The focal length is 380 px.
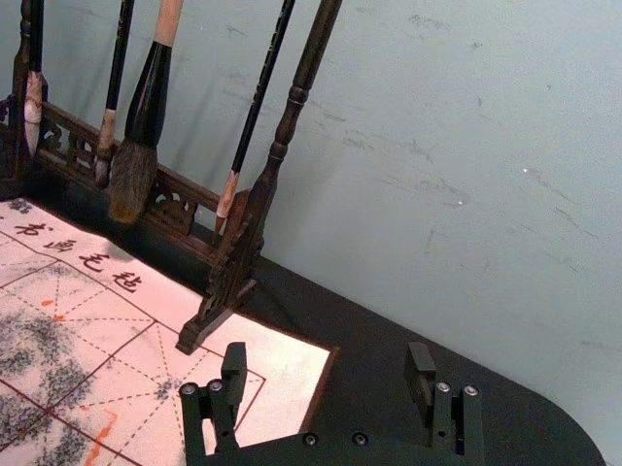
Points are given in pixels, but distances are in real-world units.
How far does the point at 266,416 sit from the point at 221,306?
91 millimetres

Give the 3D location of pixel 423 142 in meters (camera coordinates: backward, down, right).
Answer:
(-0.339, -0.082, 0.102)

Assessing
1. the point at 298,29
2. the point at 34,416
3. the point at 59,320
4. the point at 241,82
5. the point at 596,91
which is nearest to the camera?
the point at 34,416

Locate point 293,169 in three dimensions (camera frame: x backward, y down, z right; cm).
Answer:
(-38.3, -6.4, -1.5)

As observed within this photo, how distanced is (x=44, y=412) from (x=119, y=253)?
0.533 feet

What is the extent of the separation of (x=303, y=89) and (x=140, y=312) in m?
0.207

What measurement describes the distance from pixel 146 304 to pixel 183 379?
0.258ft

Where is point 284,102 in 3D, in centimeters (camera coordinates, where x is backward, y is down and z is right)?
(-37.1, -12.8, -2.4)

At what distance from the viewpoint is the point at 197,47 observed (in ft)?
1.250

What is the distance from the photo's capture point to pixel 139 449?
21.0cm

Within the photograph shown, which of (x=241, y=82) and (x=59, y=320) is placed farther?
(x=241, y=82)

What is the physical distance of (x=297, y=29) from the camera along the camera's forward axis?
0.351 m

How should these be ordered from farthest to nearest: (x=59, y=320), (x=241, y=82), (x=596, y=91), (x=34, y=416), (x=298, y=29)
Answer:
1. (x=241, y=82)
2. (x=298, y=29)
3. (x=596, y=91)
4. (x=59, y=320)
5. (x=34, y=416)

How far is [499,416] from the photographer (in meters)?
0.314

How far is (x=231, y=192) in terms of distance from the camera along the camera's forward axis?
0.900 ft

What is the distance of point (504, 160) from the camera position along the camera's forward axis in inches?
12.69

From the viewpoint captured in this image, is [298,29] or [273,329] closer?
[273,329]

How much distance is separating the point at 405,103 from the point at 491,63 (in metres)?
0.073

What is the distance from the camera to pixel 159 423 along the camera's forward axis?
22.6 centimetres

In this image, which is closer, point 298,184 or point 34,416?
point 34,416

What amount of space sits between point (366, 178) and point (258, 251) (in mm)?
125

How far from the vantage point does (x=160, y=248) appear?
1.238 feet

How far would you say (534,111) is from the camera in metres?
0.307
